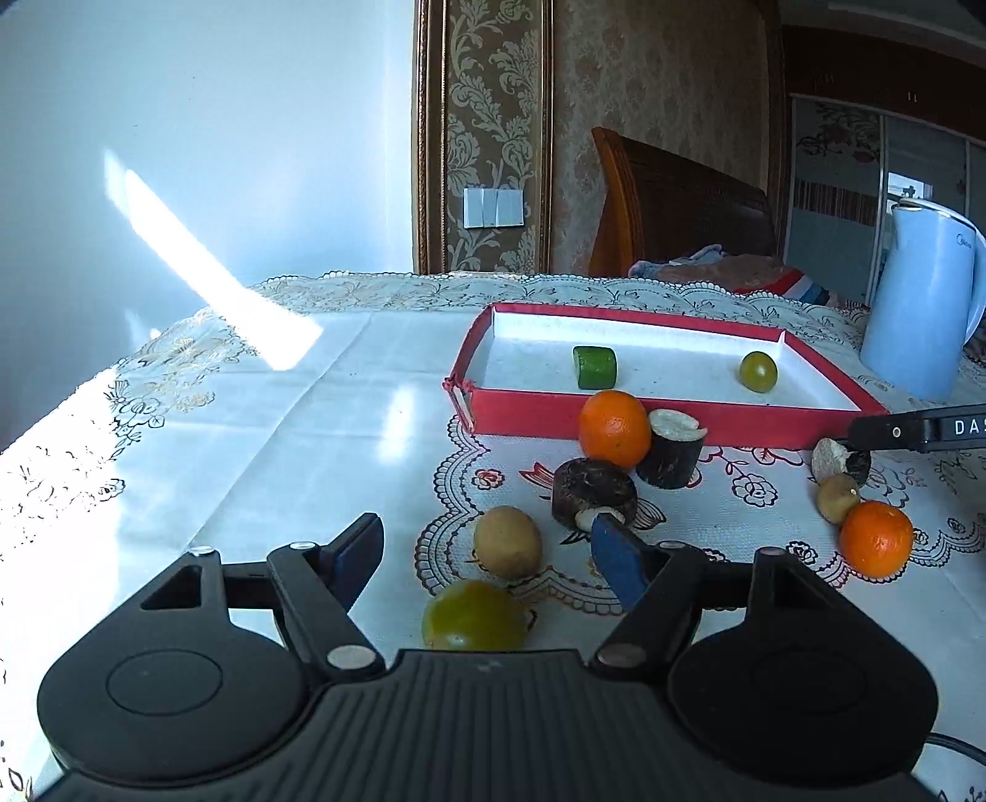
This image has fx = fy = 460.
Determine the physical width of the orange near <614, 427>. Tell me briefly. Something like 4 cm.
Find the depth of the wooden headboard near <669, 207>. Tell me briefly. 134 cm or so.
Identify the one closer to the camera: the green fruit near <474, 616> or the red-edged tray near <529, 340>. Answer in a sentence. Pretty sure it's the green fruit.
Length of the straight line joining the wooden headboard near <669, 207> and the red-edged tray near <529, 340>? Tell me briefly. About 123 cm apart.
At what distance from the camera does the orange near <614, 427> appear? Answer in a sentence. That's 22 cm.
